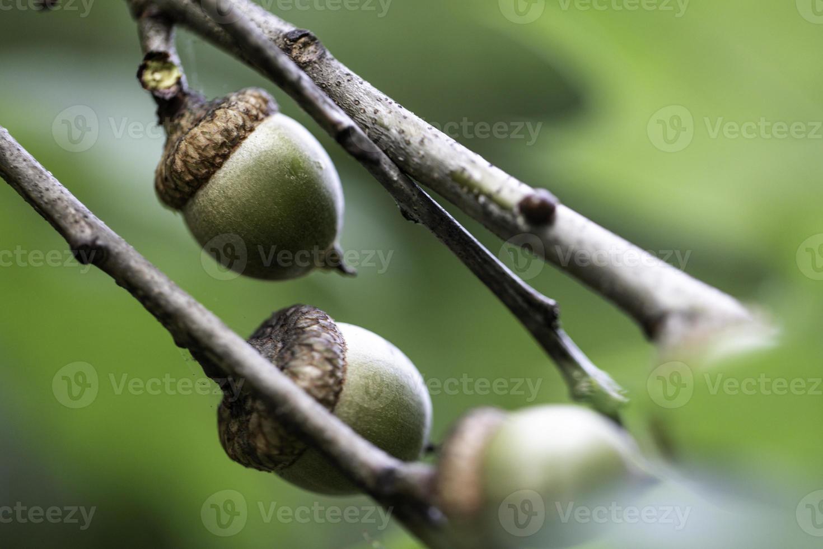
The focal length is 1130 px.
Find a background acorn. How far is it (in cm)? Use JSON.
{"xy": [333, 384], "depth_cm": 10.1}
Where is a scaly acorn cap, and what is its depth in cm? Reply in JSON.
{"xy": [305, 368], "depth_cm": 10.1}
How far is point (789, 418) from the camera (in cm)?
7.0
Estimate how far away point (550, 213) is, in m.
0.081
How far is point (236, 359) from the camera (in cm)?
8.3
